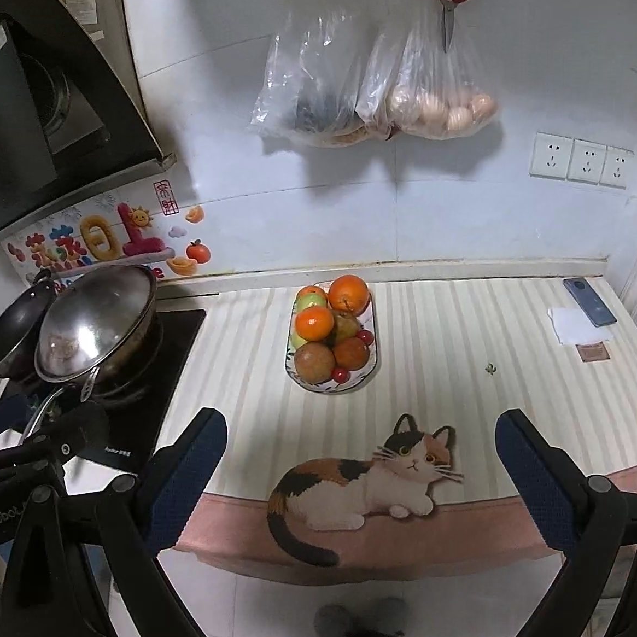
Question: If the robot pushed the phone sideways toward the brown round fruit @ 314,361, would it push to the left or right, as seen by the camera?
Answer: left

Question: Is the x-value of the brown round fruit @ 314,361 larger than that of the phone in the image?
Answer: no

